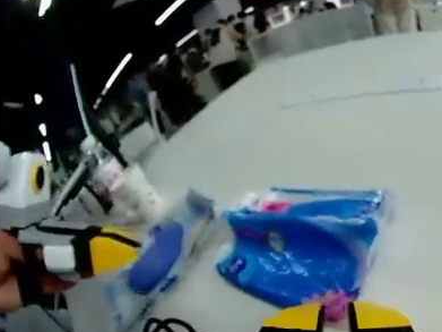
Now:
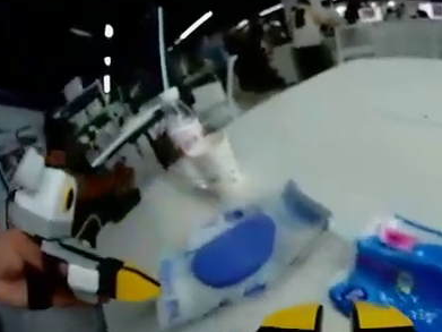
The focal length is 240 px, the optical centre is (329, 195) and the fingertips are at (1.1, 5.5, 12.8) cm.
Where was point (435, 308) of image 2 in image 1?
[306, 260]
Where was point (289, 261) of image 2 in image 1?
[189, 253]
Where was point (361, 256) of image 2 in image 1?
[236, 229]
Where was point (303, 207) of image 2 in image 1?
[197, 205]
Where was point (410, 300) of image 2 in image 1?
[284, 257]
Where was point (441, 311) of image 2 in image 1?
[311, 260]
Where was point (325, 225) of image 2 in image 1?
[211, 213]
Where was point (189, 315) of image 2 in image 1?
[128, 322]
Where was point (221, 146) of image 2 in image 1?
[132, 173]
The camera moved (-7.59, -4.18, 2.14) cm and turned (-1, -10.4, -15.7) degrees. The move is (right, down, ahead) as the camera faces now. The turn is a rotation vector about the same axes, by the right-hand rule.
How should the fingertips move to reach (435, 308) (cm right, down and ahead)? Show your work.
In image 1: (306, 260)
Lens distortion: too large to triangulate
Depth ≈ 15.1 cm
Right of the camera ≈ 7.9 cm
Down from the camera ≈ 8.4 cm
Offset = (right, down, depth) − fingertips = (7.9, 8.4, 15.1) − (1.1, 5.5, 12.8) = (6.8, 2.9, 2.3) cm
Between the fingers? no
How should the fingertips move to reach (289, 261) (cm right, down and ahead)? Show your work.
In image 1: (189, 253)
Lens distortion: too large to triangulate
Depth ≈ 21.1 cm
Right of the camera ≈ -3.6 cm
Down from the camera ≈ 6.0 cm
Offset = (right, down, depth) − fingertips = (-3.6, 6.0, 21.1) − (1.1, 5.5, 12.8) = (-4.7, 0.5, 8.3) cm
Between the fingers? no
